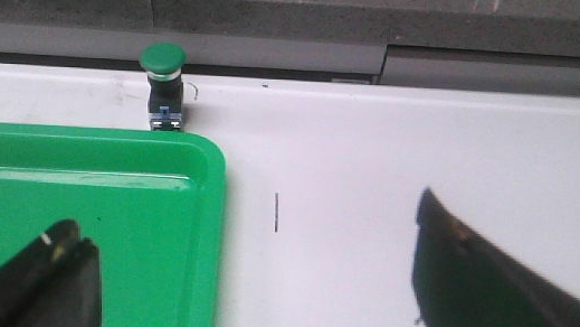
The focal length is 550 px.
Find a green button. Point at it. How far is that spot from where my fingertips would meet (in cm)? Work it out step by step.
Where the fingertips would meet: pixel (255, 256), depth ≈ 11.7 cm
Green button: pixel (161, 58), depth ≈ 45.5 cm
Forward = object depth - fingertip depth = 45.5 - 11.7 = 33.8 cm
Right of the fingertips ≈ -6.9 cm
Down from the fingertips ≈ -7.0 cm
Straight-line distance = √(forward² + right² + down²) = √(33.8² + (-6.9)² + (-7.0)²) = 35.2 cm
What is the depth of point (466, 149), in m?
0.495
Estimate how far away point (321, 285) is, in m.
0.389
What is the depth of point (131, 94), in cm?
53.5
